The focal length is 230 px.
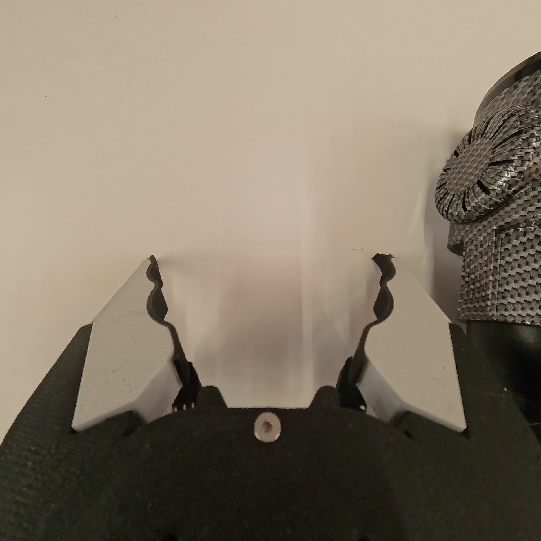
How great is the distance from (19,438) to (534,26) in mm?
354

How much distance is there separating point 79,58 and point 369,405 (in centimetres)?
28.4

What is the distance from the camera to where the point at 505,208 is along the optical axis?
0.097 m

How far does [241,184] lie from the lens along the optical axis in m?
0.152

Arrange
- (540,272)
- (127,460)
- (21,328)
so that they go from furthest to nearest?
1. (21,328)
2. (540,272)
3. (127,460)

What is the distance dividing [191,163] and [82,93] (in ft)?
0.329

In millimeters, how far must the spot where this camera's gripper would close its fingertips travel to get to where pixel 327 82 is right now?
127

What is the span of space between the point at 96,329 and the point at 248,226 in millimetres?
96

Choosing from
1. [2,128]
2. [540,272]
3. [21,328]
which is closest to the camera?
[540,272]

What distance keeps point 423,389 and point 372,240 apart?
100mm

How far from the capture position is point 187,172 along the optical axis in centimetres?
15.4

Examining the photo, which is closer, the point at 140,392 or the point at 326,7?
the point at 140,392

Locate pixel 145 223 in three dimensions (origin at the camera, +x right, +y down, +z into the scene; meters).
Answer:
(-0.081, -0.030, 0.148)

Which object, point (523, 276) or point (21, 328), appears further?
point (21, 328)

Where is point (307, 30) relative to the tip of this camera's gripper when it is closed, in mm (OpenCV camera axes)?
(27, -167, 19)

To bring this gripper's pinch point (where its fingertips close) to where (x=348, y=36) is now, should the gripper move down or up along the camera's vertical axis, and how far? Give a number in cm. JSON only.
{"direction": "up", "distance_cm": 16.0}

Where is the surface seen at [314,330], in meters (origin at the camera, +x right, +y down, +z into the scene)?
(0.026, 0.036, 0.135)

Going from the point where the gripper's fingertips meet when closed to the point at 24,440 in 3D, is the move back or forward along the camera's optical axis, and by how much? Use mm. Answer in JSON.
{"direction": "back", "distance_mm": 102}

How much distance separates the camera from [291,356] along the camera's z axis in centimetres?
13.3

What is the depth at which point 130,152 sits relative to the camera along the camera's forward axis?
0.157 metres

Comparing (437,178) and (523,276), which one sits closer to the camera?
(523,276)

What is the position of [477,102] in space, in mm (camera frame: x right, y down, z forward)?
(145, -118, 159)

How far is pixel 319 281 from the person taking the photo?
140mm

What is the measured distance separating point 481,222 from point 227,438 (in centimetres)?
13.7

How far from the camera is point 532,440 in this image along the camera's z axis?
51mm

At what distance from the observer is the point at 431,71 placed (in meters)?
0.163

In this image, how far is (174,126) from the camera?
16.0cm
